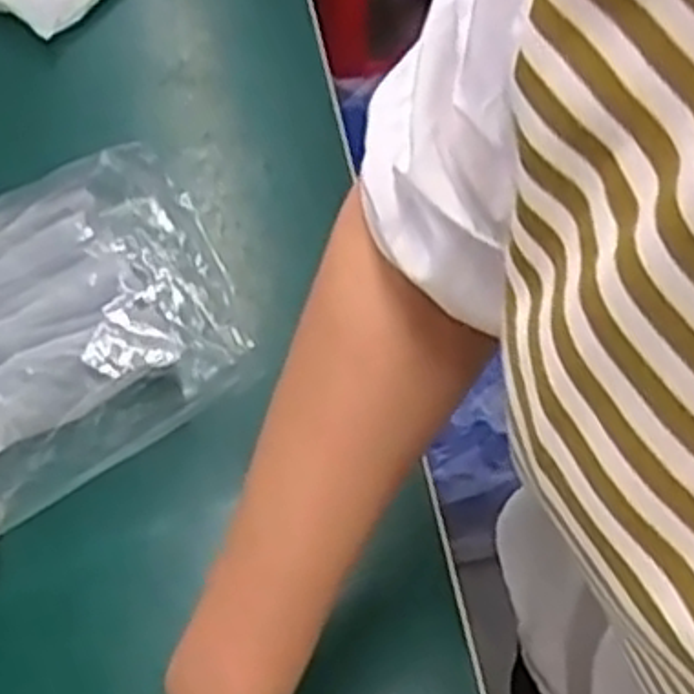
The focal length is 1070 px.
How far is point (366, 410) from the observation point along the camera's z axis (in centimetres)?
40.9

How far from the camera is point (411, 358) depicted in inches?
16.20

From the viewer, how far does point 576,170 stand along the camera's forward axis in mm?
284

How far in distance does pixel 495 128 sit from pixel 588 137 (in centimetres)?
4.9

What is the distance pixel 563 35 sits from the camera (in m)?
0.284

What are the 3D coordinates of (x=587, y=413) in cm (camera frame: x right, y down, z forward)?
(5.9, 1.7, 27.2)

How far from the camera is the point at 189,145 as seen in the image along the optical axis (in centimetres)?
71.7

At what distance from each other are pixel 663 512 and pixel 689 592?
0.020 metres

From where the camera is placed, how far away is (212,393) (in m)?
0.541

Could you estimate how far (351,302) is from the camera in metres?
0.403

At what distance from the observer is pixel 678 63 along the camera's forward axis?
258 millimetres

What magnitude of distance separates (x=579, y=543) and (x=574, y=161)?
100mm

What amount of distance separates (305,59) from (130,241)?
32.3 centimetres

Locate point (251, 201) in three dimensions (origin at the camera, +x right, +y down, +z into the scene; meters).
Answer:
(-0.064, -0.092, 0.705)

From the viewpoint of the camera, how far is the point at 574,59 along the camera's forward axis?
0.927ft

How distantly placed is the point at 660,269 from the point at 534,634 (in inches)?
12.56

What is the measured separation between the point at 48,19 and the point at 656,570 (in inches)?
25.52

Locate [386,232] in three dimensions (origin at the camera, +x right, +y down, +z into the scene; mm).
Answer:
(13, -38, 378)
